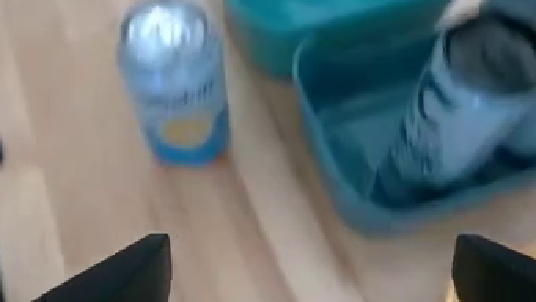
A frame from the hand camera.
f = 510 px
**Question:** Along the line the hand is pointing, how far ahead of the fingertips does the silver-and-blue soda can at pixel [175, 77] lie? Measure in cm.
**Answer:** 21.0 cm

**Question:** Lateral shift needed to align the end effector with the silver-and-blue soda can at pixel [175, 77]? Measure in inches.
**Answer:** Left 2.6 in

